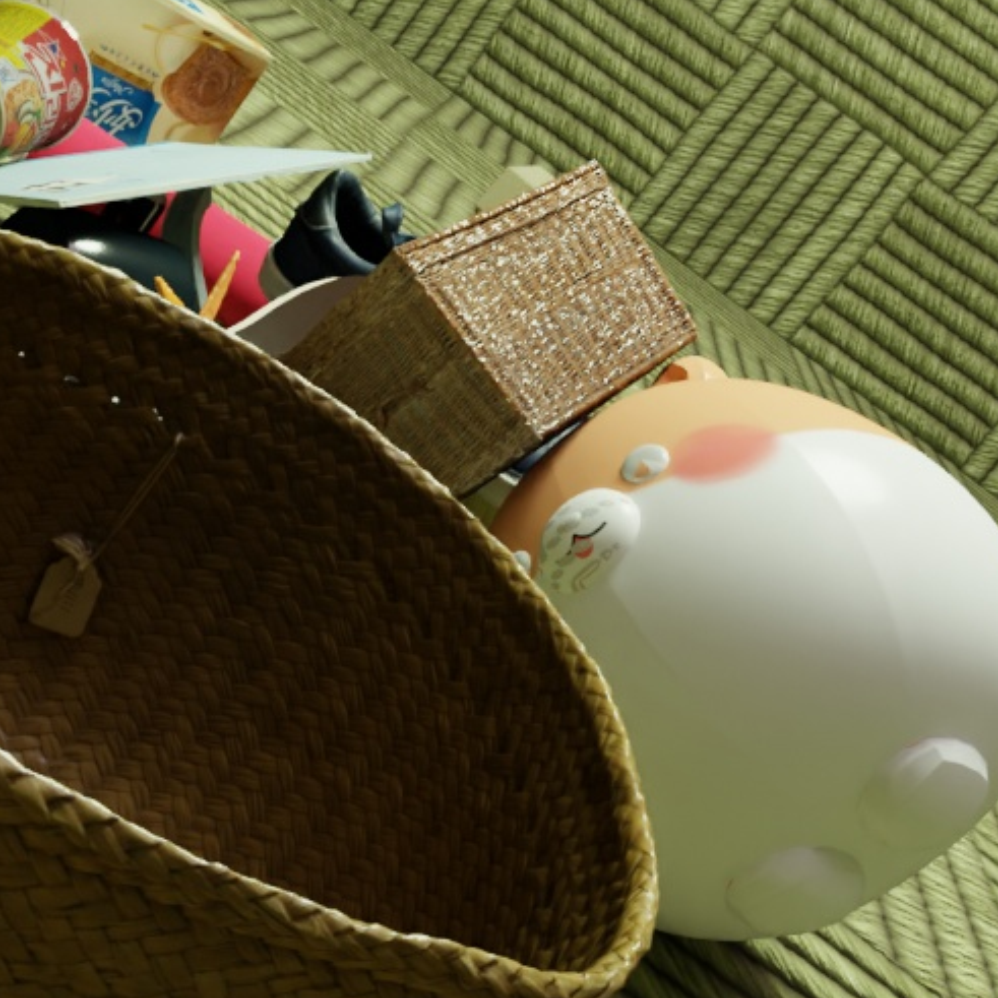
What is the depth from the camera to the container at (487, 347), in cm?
96.4
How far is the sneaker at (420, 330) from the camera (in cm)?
111.8
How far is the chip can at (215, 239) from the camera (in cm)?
126.8
